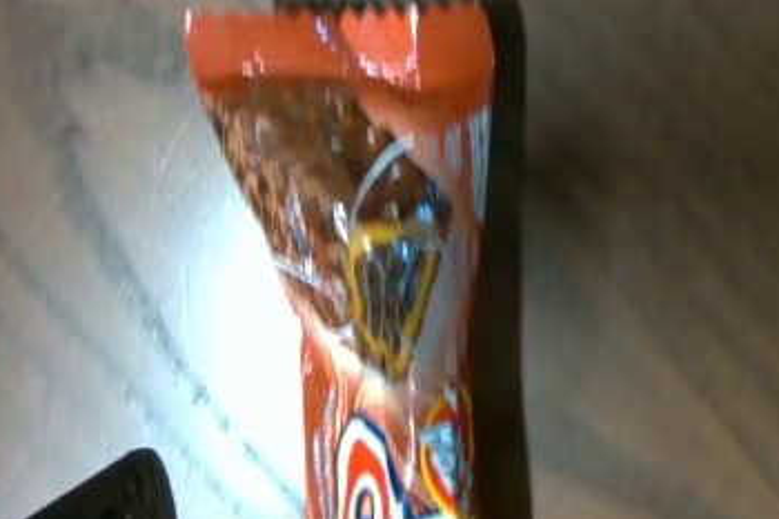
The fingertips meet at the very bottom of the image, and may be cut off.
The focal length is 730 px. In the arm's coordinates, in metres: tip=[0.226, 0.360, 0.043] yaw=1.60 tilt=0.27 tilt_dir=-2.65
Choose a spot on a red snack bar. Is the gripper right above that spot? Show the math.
Red snack bar: at (348, 90)
Where the gripper would land: (500, 360)
Error right in the image ≈ -0.023 m
Error up in the image ≈ 0.054 m
Image right, in the arm's axes = (cos(yaw), sin(yaw)) = (cos(1.60), sin(1.60)) = (-0.029, 1.000)
Image up, in the arm's axes = (-sin(yaw), cos(yaw)) = (-1.000, -0.029)
Move = error right * image right + error up * image up = -0.023 * (-0.029, 1.000) + 0.054 * (-1.000, -0.029) = (-0.053, -0.025) m
Target = tip + move = (0.226, 0.360) + (-0.053, -0.025) = (0.173, 0.335) m
Length of the move = sqrt((-0.053)^2 + (-0.025)^2) = 0.059 m
Lined up (within 0.02 m)? 0.059 >= 0.02, so no
